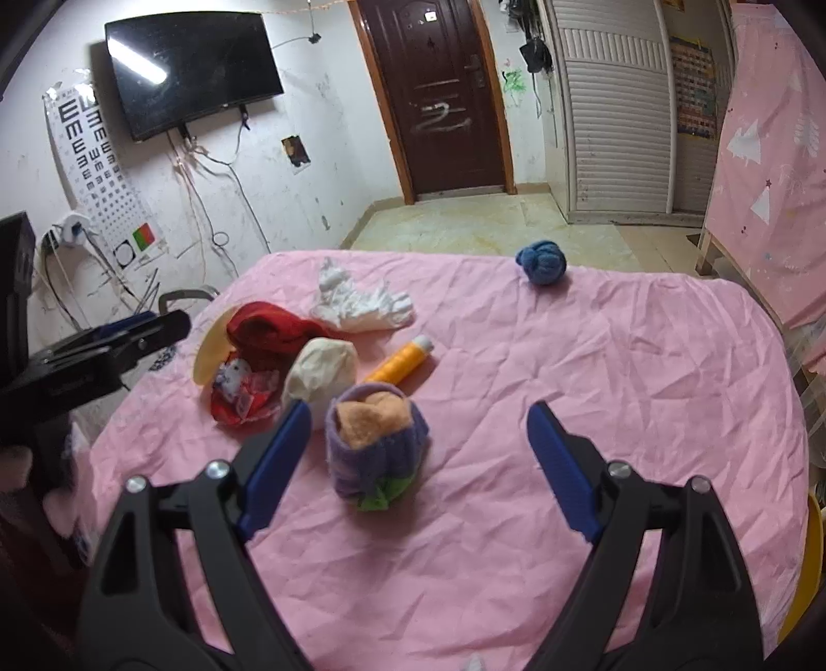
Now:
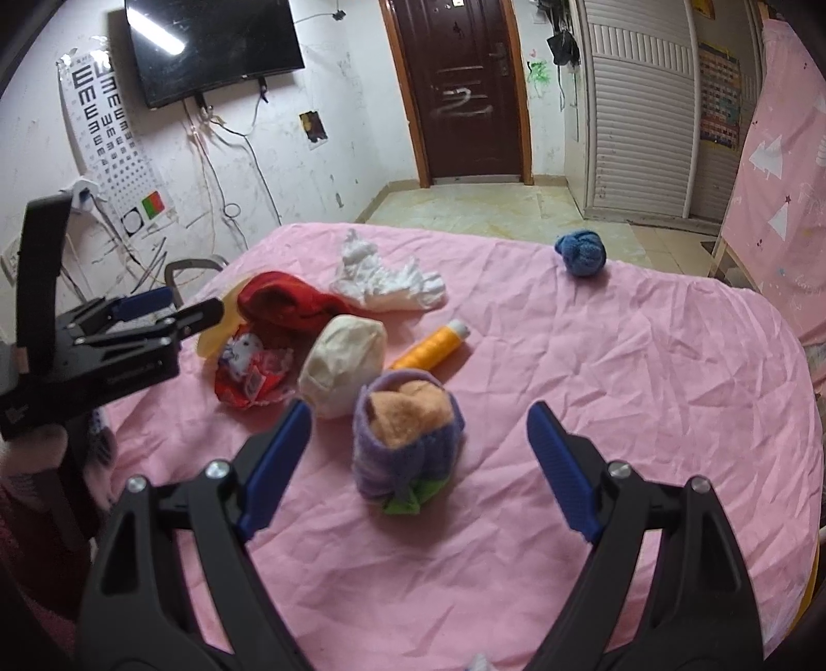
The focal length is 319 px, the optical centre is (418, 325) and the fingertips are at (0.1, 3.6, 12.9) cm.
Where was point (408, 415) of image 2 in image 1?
[367, 421]
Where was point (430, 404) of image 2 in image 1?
[388, 411]
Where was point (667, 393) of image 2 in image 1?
[627, 389]
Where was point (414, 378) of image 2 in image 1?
[379, 390]
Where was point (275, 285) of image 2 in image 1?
[259, 314]
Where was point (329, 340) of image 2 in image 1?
[304, 361]
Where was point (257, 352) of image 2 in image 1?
[246, 375]
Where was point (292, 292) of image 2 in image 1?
[273, 320]
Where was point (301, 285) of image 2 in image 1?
[282, 313]
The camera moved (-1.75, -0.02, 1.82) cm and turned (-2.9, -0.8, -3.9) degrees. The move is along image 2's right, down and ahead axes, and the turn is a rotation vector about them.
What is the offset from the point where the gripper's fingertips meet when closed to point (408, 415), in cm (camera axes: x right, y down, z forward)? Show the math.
Match in image 1: (367, 421)
Lens distortion: small
With the camera's turn undone = (367, 421) rotated by (2.9, 0.8, 3.9) degrees = (366, 400)
Disparity in x = 366 - 408 = -42 px
Pixels from centre = 366 - 418 = -52 px
Depth = (focal length · move right - pixels from centre · move ahead) / disparity = (319 · (-1.75) - (-52) · 1.82) / (-42) = (-558.25 - (-94.64)) / (-42) = -463.61 / (-42) = 11.0 cm
Right of the camera = (x - centre x) · depth / focal length = (408 - 418) · 11.0 / 319 = -0.3 cm
Down from the camera = (y - centre y) · depth / focal length = (415 - 325) · 11.0 / 319 = 3.1 cm
Offset = (right, down, depth) - fingertips = (-0.3, 3.1, 11.0) - (0.1, 3.6, 12.9) = (-0.4, -0.5, -1.9) cm
Between the fingers? yes
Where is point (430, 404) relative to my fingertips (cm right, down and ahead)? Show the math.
Match in image 1: (388, 411)
Lens distortion: small
With the camera's turn undone = (388, 411) rotated by (2.9, 0.8, 3.9) degrees = (388, 392)
Disparity in x = 388 - 430 = -42 px
Pixels from centre = 388 - 418 = -30 px
Depth = (focal length · move right - pixels from centre · move ahead) / disparity = (319 · (-1.75) - (-30) · 1.82) / (-42) = (-558.25 - (-54.6)) / (-42) = -503.65 / (-42) = 12.0 cm
Right of the camera = (x - centre x) · depth / focal length = (430 - 418) · 12.0 / 319 = 0.5 cm
Down from the camera = (y - centre y) · depth / focal length = (404 - 325) · 12.0 / 319 = 3.0 cm
Offset = (right, down, depth) - fingertips = (0.5, 3.0, 12.0) - (0.1, 3.6, 12.9) = (0.4, -0.6, -0.9) cm
Between the fingers? yes
